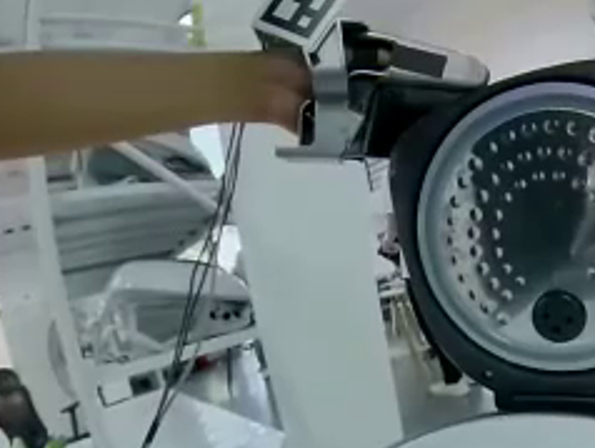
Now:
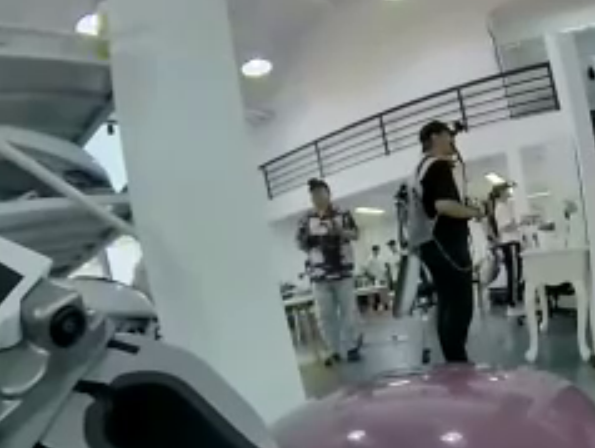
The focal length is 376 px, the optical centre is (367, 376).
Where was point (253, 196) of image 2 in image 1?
[353, 190]
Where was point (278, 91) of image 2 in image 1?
hidden
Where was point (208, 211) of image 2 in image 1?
[305, 199]
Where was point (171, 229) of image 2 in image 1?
[267, 221]
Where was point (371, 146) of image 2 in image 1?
hidden
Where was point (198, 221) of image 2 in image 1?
[294, 209]
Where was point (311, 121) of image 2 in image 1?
hidden
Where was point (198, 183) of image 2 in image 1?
[295, 171]
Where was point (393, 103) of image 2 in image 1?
hidden
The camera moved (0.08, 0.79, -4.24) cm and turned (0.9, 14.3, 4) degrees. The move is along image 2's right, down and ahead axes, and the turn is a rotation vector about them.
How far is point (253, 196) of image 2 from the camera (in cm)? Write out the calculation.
In image 1: (353, 190)
Lens distortion: too large to triangulate
Estimated depth: about 89.4 cm
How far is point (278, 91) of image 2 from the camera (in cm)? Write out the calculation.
In image 1: hidden, so can't triangulate
Estimated depth: about 637.4 cm
